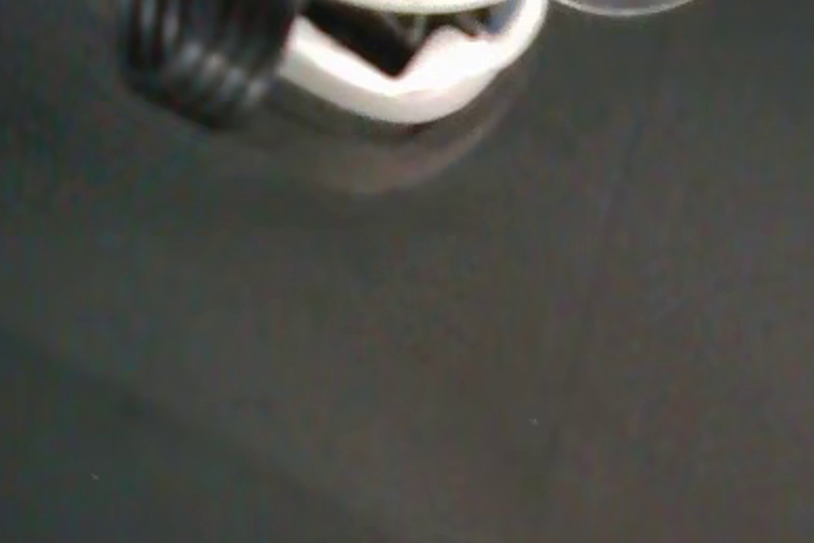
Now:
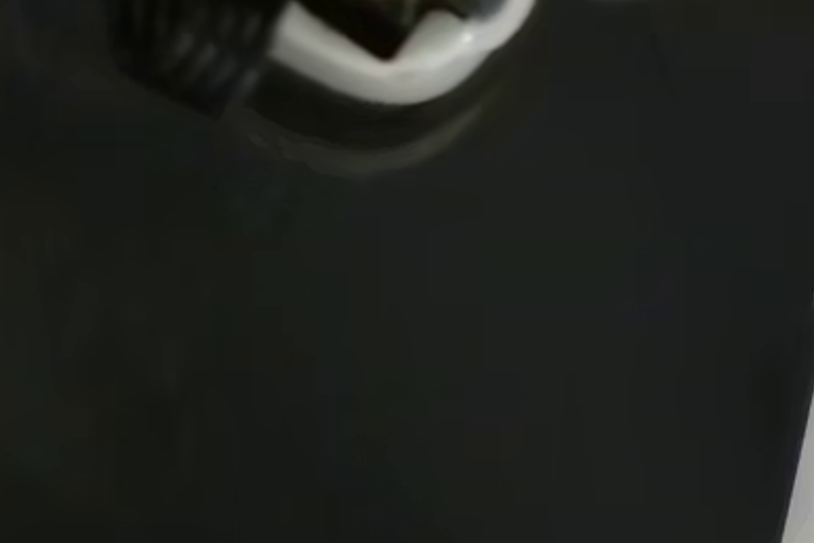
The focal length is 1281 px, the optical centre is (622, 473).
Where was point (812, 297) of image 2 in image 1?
out of view
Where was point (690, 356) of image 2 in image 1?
out of view
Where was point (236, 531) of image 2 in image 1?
out of view
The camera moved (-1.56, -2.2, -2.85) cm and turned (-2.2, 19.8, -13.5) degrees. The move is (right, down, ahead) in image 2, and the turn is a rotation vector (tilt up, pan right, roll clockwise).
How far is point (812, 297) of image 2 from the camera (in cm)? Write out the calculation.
In image 1: out of view, so can't triangulate
Depth by eye ≈ 92.0 cm
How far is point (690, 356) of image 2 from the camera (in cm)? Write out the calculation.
In image 1: out of view, so can't triangulate
Depth by eye ≈ 72.9 cm
